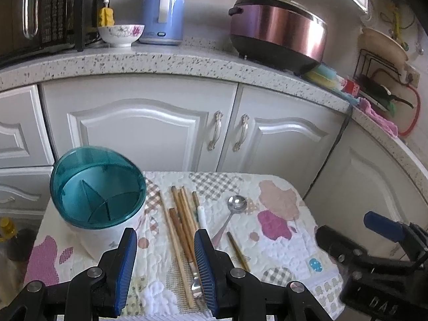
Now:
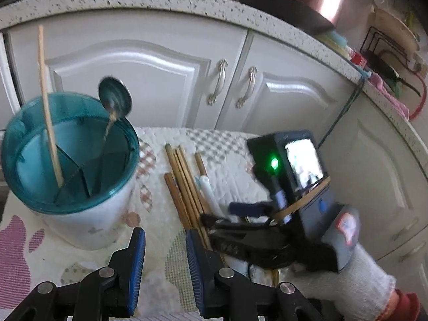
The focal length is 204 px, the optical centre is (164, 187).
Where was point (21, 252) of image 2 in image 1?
[53, 263]
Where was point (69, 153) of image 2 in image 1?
[97, 190]
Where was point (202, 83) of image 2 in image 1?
[202, 132]
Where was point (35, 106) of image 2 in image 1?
[73, 155]
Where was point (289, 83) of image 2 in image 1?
[280, 124]
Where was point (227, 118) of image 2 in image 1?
[226, 161]
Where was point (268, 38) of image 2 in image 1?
[256, 87]
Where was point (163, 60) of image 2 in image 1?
[169, 115]
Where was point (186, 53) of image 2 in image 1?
[187, 108]
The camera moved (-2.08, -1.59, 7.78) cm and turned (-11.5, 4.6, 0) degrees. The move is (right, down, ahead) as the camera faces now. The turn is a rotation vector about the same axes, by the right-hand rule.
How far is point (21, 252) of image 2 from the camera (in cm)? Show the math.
Same point in image 1: (53, 263)
Lens distortion: too large to triangulate
Estimated depth ≈ 20.2 cm
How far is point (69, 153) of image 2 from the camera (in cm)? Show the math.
Same point in image 1: (97, 190)
Lens distortion: too large to triangulate
Estimated depth ≈ 19.5 cm
